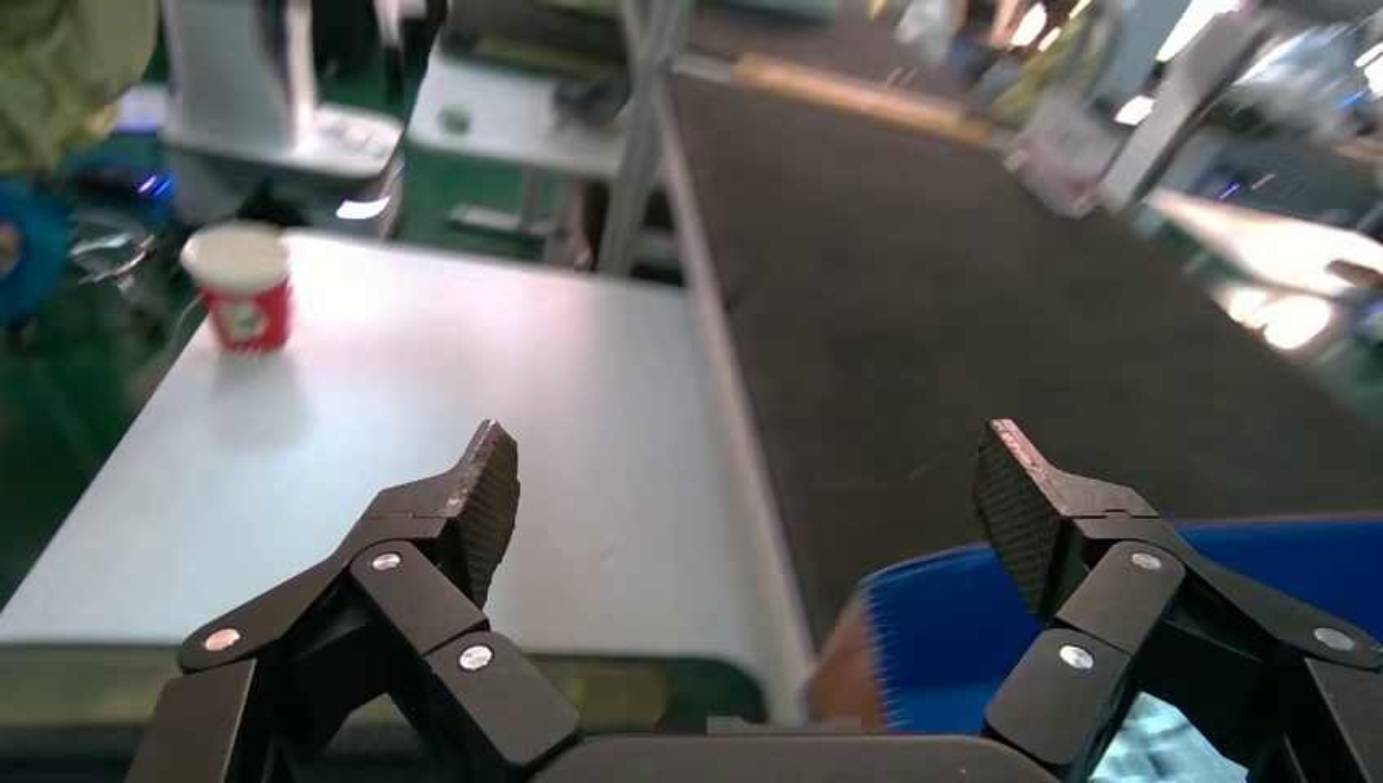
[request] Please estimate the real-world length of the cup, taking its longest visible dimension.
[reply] 11.8 centimeters
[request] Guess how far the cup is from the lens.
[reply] 62.4 centimeters
